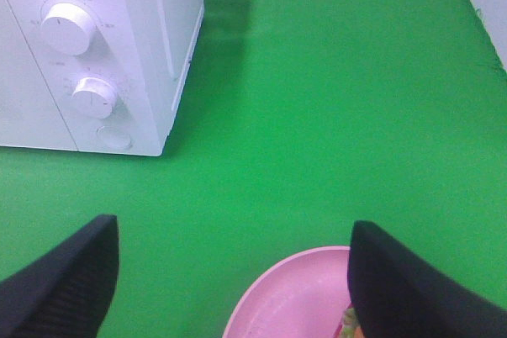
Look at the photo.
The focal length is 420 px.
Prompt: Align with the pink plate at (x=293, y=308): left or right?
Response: right

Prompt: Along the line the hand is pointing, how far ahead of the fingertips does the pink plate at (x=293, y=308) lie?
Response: 0.177 meters

